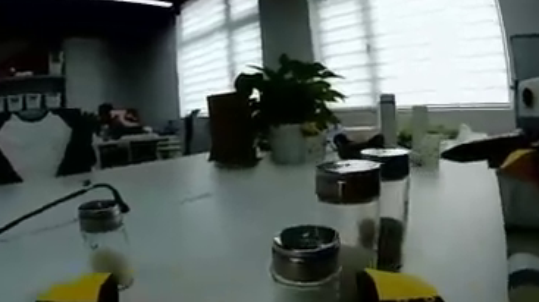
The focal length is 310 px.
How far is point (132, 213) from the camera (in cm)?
54.5
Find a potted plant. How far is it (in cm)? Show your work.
Position in the image: (291, 96)
Edge pixels: (254, 126), (332, 89)
Apparent size = √((332 − 254)² + (126 − 89)²) = 86 px
Real size ≈ 29.8 cm
Depth = focal length × real size ÷ apparent size = 310 × 29.8 ÷ 86 = 107.4 cm
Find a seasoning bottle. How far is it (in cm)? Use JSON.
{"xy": [99, 216], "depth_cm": 26.9}
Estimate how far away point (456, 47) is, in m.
1.85
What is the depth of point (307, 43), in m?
2.86
